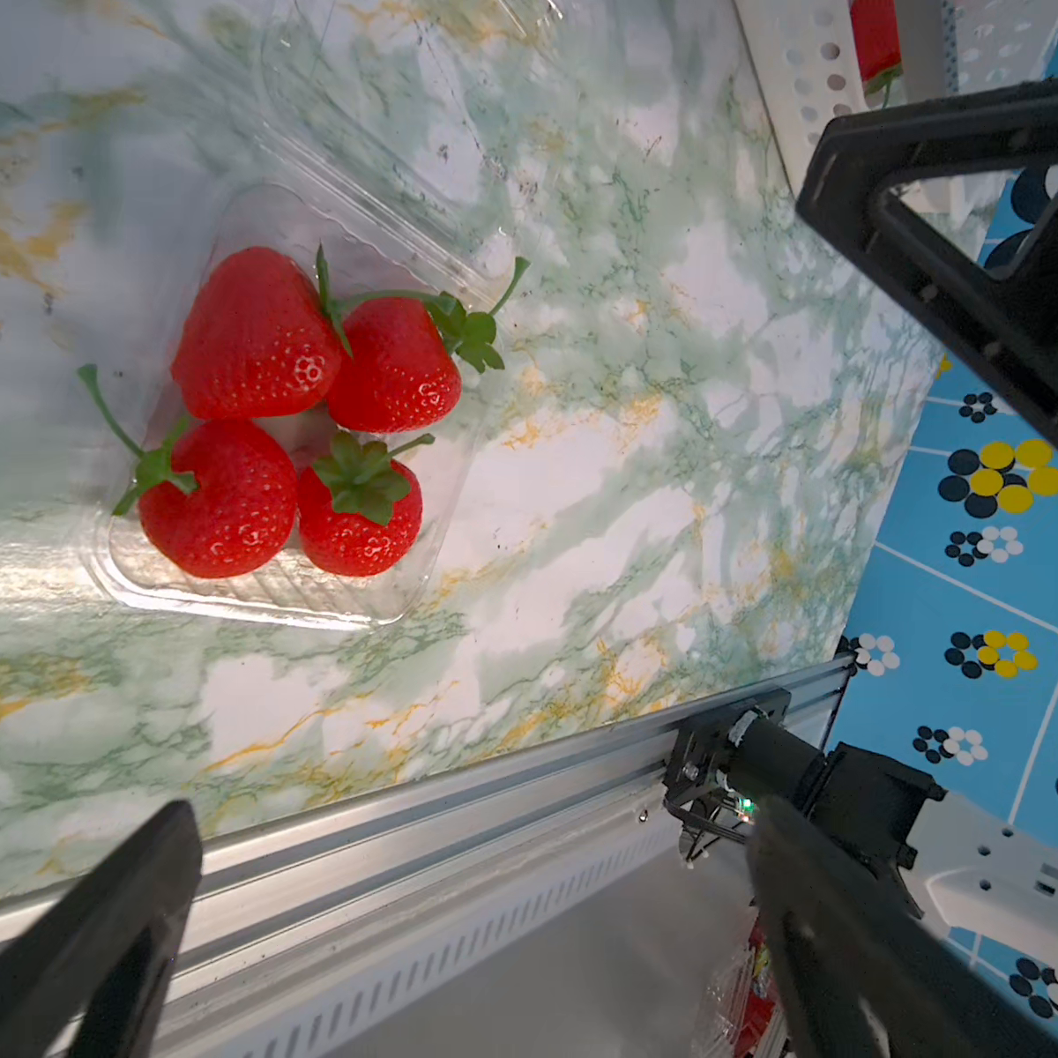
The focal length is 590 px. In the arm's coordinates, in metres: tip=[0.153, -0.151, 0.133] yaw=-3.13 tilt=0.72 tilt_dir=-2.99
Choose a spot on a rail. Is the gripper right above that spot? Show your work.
Rail: at (413, 823)
Spot straight below the gripper: (227, 585)
Offset right in the picture ≈ 0.072 m
Offset up in the picture ≈ -0.157 m
Picture right, in the arm's axes = (cos(yaw), sin(yaw)) = (cos(-3.13), sin(-3.13)) = (-1.000, -0.012)
Picture up, in the arm's axes = (-sin(yaw), cos(yaw)) = (0.012, -1.000)
Move = offset right · picture right + offset up · picture up = 0.072 · (-1.000, -0.012) + (-0.157) · (0.012, -1.000) = (-0.074, 0.156) m
Target = tip + move = (0.153, -0.151) + (-0.074, 0.156) = (0.079, 0.005) m
Length of the move = √((-0.074)² + 0.156²) = 0.173 m
Lined up (within 0.02 m)? 0.173 ≥ 0.02, so no
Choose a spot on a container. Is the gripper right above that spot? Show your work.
Container: at (266, 601)
Spot straight below the gripper: (227, 585)
Offset right in the picture ≈ 0.019 m
Offset up in the picture ≈ -0.021 m
Picture right, in the arm's axes = (cos(yaw), sin(yaw)) = (cos(-3.13), sin(-3.13)) = (-1.000, -0.012)
Picture up, in the arm's axes = (-sin(yaw), cos(yaw)) = (0.012, -1.000)
Move = offset right · picture right + offset up · picture up = 0.019 · (-1.000, -0.012) + (-0.021) · (0.012, -1.000) = (-0.019, 0.021) m
Target = tip + move = (0.153, -0.151) + (-0.019, 0.021) = (0.134, -0.130) m
Length of the move = √((-0.019)² + 0.021²) = 0.028 m
Lined up (within 0.02 m)? 0.028 ≥ 0.02, so no
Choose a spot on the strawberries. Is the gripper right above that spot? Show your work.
Strawberries: at (257, 339)
Spot straight below the gripper: (227, 585)
Offset right in the picture ≈ 0.016 m
Offset up in the picture ≈ 0.062 m
Picture right, in the arm's axes = (cos(yaw), sin(yaw)) = (cos(-3.13), sin(-3.13)) = (-1.000, -0.012)
Picture up, in the arm's axes = (-sin(yaw), cos(yaw)) = (0.012, -1.000)
Move = offset right · picture right + offset up · picture up = 0.016 · (-1.000, -0.012) + 0.062 · (0.012, -1.000) = (-0.015, -0.062) m
Target = tip + move = (0.153, -0.151) + (-0.015, -0.062) = (0.138, -0.213) m
Length of the move = √((-0.015)² + (-0.062)²) = 0.064 m
Lined up (within 0.02 m)? 0.064 ≥ 0.02, so no
